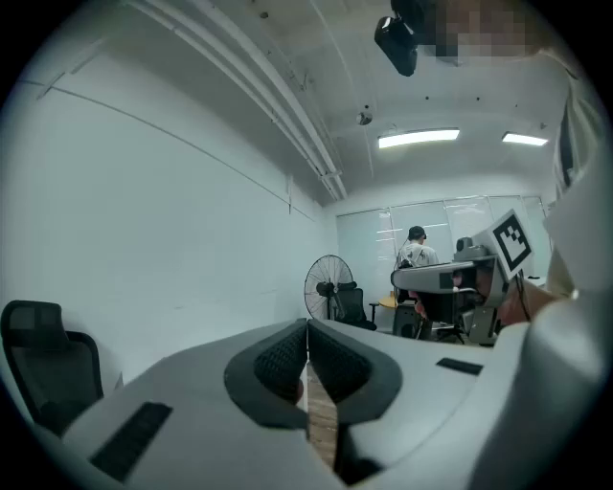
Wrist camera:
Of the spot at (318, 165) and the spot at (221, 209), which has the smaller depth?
The spot at (221, 209).

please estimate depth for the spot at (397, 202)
2.53 metres.

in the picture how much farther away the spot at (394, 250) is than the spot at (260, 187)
1.05 metres.

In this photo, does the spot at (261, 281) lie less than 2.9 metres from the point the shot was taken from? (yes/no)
Yes.

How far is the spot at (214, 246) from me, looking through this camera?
0.92 metres.

